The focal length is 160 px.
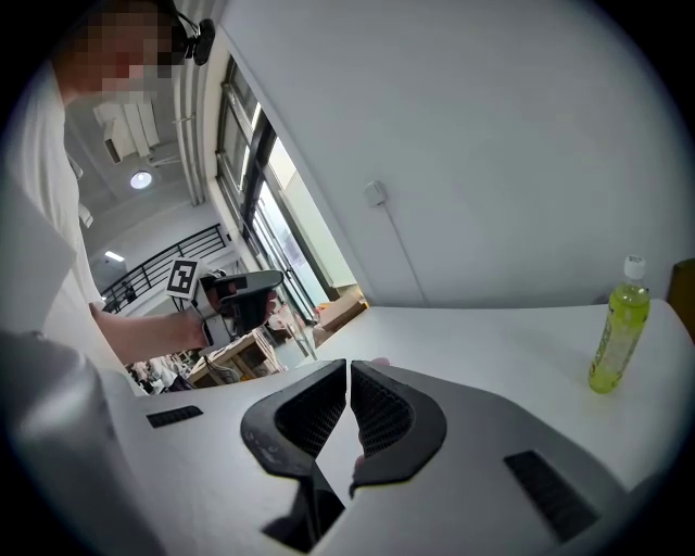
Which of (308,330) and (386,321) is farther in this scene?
(308,330)

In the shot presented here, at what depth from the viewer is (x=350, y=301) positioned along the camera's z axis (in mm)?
974

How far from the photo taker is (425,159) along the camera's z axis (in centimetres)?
44.9

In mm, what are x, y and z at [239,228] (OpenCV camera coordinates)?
(-2769, -1245, 3627)

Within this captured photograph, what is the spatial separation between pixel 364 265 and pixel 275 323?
285.6 cm

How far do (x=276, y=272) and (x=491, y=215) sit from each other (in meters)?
0.603

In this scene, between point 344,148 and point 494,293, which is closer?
point 494,293

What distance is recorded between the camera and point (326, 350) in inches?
27.54

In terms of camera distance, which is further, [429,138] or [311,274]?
[311,274]

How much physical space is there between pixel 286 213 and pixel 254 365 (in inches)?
60.96

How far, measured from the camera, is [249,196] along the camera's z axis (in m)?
2.167

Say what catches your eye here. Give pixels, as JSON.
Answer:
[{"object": "white cap", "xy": [635, 267]}]

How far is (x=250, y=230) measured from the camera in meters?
2.959

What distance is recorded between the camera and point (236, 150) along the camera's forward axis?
2292 millimetres

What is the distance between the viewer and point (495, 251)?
0.430 meters

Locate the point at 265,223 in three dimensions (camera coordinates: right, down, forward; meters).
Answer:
(-1.303, -0.854, 2.342)

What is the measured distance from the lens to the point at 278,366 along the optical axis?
1.101 meters

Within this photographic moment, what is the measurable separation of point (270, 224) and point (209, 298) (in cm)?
244.3
